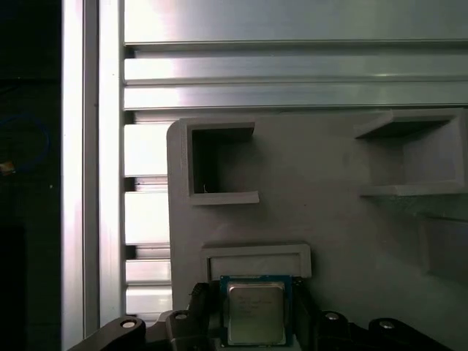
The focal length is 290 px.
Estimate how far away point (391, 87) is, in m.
0.17
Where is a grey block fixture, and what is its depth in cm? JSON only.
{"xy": [418, 146], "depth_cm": 15.0}
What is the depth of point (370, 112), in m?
0.17
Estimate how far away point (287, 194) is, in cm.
16.4
